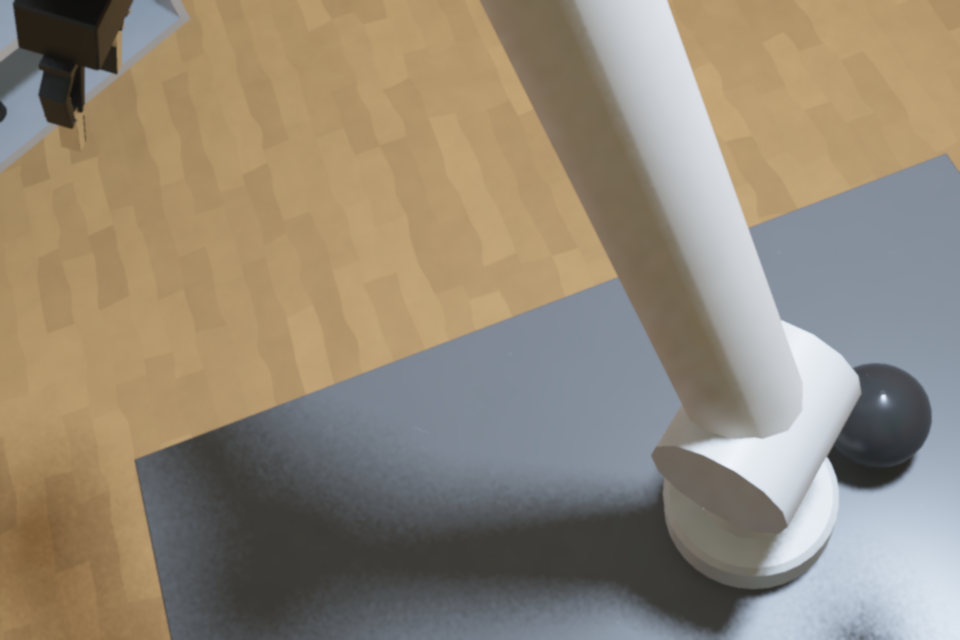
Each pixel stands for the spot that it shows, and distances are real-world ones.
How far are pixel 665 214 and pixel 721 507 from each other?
9.57 inches

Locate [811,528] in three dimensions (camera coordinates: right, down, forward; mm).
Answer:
(203, 128, 754)

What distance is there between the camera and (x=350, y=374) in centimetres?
192.1

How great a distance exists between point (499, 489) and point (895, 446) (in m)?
0.258

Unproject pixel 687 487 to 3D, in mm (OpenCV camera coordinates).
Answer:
(117, 94, 693)

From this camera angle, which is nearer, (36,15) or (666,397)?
(36,15)

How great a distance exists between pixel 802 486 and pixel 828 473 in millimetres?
127

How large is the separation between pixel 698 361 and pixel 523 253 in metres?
1.399

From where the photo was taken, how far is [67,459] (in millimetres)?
1929

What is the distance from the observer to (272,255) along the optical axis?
205.4cm

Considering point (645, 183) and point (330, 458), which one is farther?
point (330, 458)

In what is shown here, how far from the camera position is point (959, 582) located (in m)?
0.758

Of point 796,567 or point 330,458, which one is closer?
point 796,567

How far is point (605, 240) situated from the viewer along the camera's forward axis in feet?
1.760

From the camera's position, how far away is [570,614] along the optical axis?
787 millimetres

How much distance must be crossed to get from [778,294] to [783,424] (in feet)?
0.831

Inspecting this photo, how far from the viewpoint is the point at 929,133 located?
1964 millimetres

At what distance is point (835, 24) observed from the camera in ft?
6.884

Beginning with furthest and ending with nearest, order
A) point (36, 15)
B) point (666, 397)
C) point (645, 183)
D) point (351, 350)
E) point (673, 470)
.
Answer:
point (351, 350) → point (666, 397) → point (36, 15) → point (673, 470) → point (645, 183)

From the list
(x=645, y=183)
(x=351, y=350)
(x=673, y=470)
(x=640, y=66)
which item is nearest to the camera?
(x=640, y=66)

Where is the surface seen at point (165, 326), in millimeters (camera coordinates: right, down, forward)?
(-517, 11, 2020)

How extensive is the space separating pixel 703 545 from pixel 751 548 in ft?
0.095

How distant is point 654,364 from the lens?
0.862 metres
